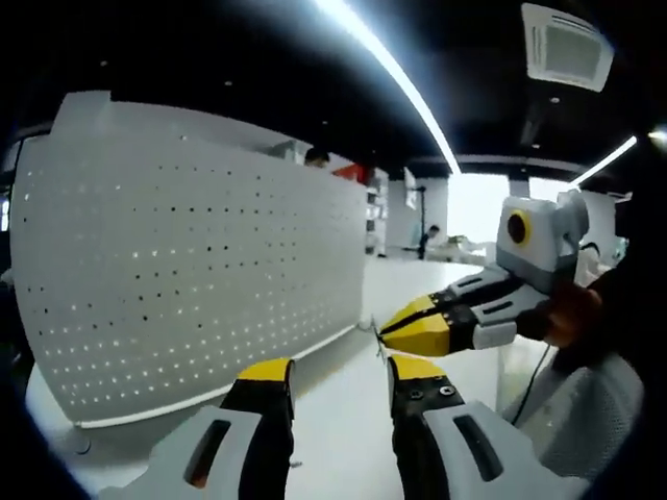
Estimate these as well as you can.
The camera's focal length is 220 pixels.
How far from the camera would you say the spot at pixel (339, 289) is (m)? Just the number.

0.497

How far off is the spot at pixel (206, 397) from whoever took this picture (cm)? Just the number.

24.6

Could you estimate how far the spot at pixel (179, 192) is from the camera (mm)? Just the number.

213

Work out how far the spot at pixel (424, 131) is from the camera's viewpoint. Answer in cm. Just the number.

322.0

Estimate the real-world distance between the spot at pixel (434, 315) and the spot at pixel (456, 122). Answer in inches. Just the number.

150.5

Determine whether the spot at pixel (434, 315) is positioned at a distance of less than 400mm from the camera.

yes

